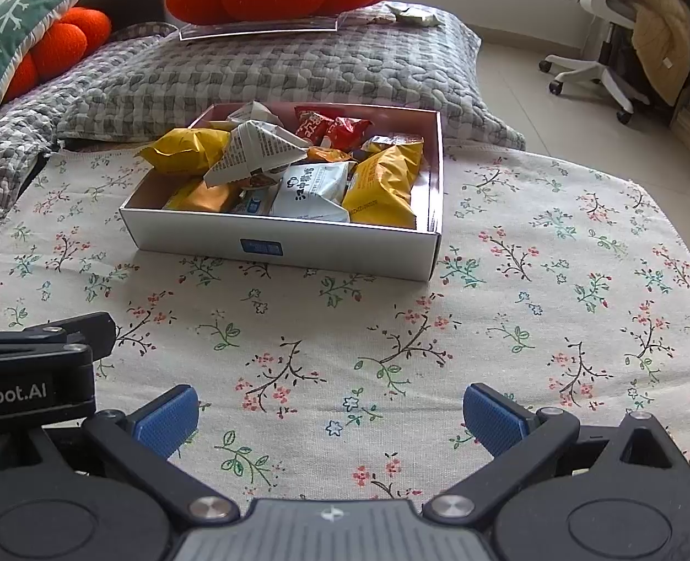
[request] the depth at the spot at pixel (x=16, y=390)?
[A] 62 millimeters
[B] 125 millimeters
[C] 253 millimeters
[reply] A
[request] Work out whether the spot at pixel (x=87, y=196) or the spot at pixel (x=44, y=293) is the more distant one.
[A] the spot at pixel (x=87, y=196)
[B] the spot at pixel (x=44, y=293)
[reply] A
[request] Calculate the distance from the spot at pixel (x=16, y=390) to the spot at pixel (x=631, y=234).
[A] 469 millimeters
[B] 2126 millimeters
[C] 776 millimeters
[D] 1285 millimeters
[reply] A
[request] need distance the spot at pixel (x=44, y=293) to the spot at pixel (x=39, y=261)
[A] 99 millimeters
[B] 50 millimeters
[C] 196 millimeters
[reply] B
